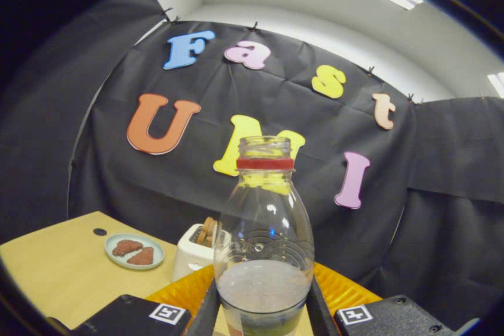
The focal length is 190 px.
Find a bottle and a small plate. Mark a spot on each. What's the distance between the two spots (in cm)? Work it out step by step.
Bottle: pixel (264, 234), depth ≈ 9.1 cm
Small plate: pixel (120, 260), depth ≈ 40.7 cm
Difference in the image plane ≈ 46.3 cm
Depth difference = 40.7 - 9.1 = 31.6 cm
Total distance = sqrt(difference in the image plane^2 + depth difference^2) = sqrt(46.3^2 + 31.6^2) = 56.1 cm
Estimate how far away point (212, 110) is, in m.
0.749
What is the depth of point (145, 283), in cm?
37.7
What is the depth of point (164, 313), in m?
0.061
